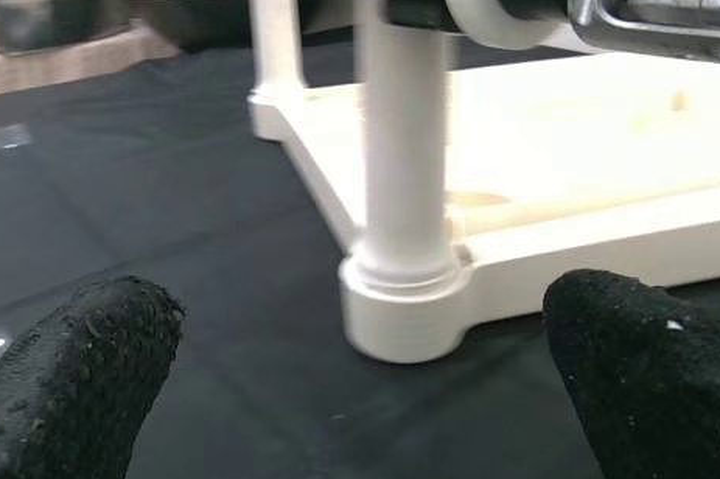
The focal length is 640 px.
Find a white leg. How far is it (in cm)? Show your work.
Location: (280, 86)
Endpoints: (253, 52), (298, 53)
Span in the image = sqrt((298 - 253)**2 + (53 - 52)**2) = 45 px
Real span ~ 3.7 cm
Depth = focal length * real span / span in the image = 640 * 3.7 / 45 = 52.6 cm
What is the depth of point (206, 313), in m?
0.30
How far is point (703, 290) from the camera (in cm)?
29.2
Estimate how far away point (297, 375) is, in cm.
26.0
